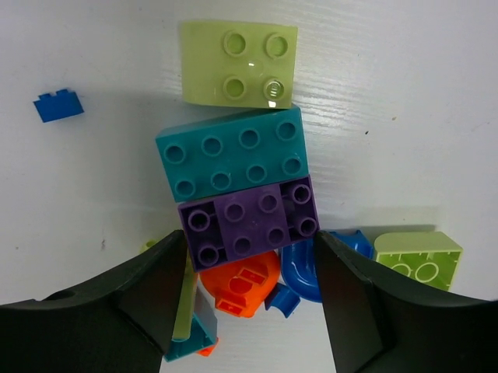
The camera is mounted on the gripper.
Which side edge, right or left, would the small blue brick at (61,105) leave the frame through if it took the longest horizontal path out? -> right
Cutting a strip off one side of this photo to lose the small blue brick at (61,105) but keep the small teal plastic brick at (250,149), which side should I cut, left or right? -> left
